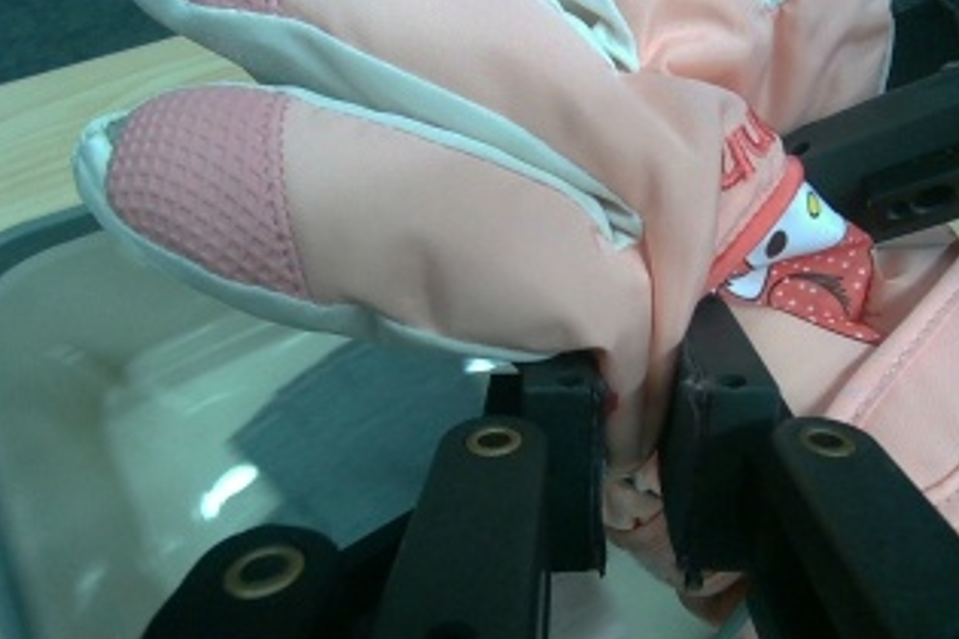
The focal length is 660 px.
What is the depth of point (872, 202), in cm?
10.6
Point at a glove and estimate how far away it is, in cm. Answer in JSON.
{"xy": [491, 174], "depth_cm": 7.4}
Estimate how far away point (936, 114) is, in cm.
9.7
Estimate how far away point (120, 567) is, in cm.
22.0
